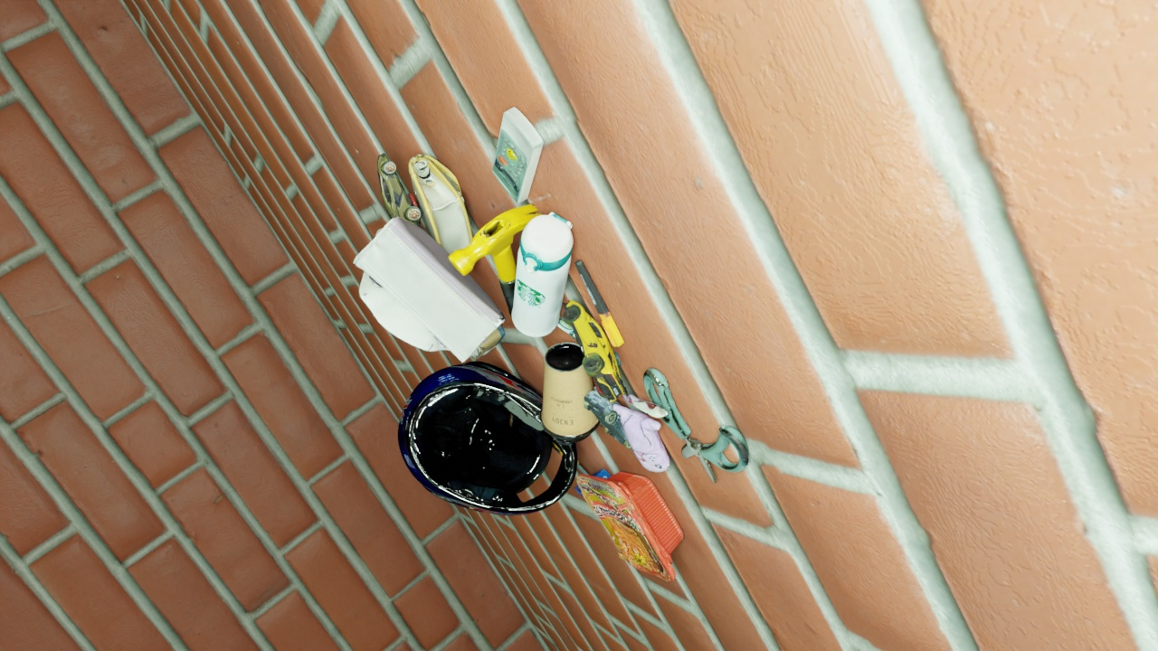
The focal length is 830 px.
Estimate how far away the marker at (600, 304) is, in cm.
101.9
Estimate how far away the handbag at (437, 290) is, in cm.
113.1
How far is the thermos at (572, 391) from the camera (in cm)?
119.8
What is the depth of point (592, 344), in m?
1.026
